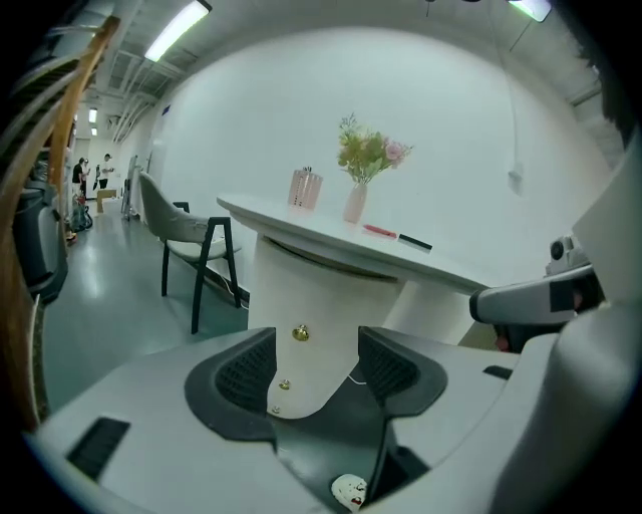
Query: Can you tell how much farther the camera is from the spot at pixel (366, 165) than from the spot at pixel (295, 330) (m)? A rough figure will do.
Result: 0.17 m
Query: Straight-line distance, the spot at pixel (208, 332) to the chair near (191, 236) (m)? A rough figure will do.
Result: 0.56 m
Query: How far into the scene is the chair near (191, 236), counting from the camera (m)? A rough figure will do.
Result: 0.54 m
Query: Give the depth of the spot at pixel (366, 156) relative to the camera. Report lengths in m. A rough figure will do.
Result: 0.41 m
